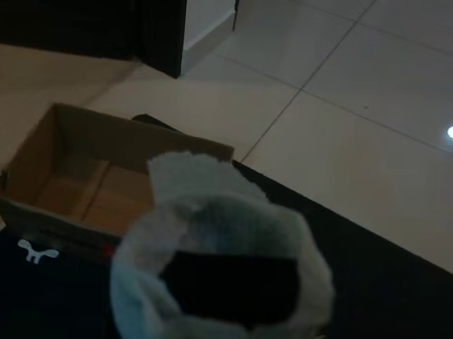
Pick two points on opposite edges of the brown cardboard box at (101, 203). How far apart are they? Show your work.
Real size: about 32.6 cm
Endpoints: (87, 257), (124, 119)
Apparent size = sqrt((124 - 87)^2 + (257 - 119)^2) = 143 px
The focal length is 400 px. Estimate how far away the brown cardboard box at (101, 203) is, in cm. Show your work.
Depth = focal length * real size / apparent size = 400 * 32.6 / 143 = 91.2 cm
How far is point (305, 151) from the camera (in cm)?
121.4
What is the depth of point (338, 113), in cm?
134.2
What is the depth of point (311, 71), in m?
1.506
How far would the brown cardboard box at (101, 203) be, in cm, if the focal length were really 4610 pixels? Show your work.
Depth = focal length * real size / apparent size = 4610 * 32.6 / 143 = 1051.0 cm
